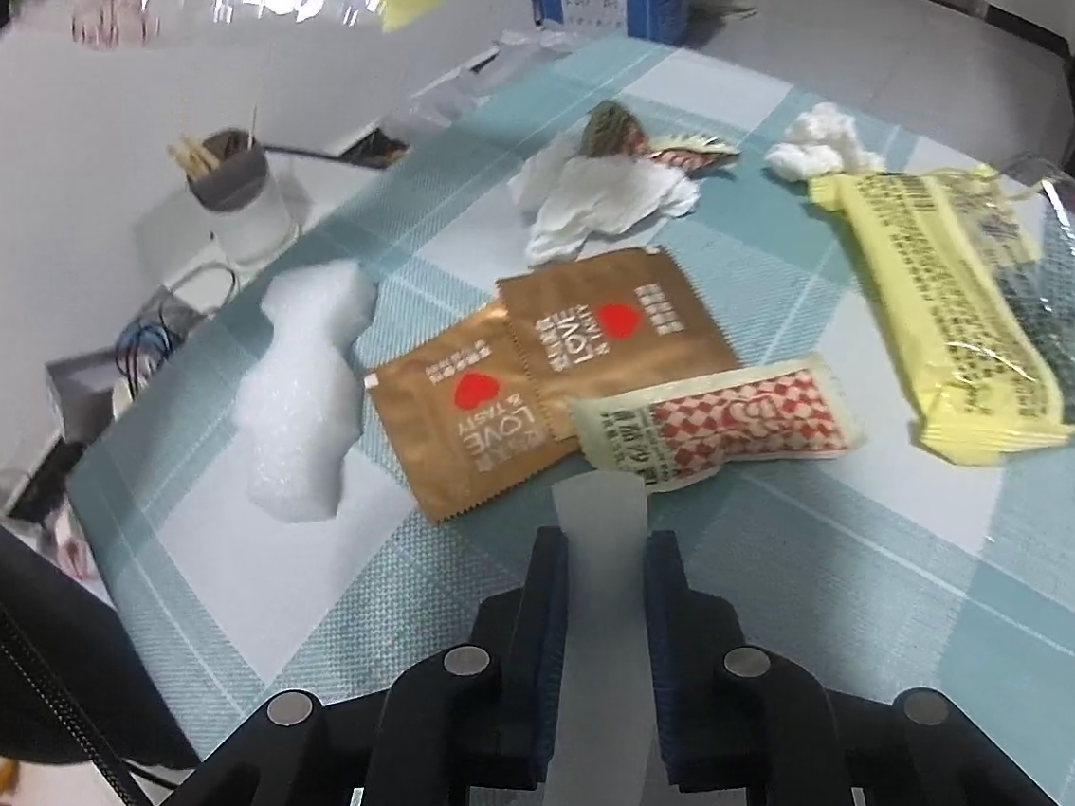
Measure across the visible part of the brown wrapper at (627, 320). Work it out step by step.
True span: about 6.0 cm
Endpoints: (524, 363), (695, 293)
Apparent span = sqrt((695 - 524)^2 + (363 - 293)^2) = 185 px
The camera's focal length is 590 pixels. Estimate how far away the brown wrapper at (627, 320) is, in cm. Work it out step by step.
Distance = focal length * true span / apparent span = 590 * 6.0 / 185 = 19.1 cm
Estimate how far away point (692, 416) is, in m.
0.160
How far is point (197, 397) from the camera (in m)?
0.178
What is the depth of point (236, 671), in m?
0.127
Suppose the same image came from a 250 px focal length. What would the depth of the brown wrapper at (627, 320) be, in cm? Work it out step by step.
Distance = focal length * true span / apparent span = 250 * 6.0 / 185 = 8.1 cm
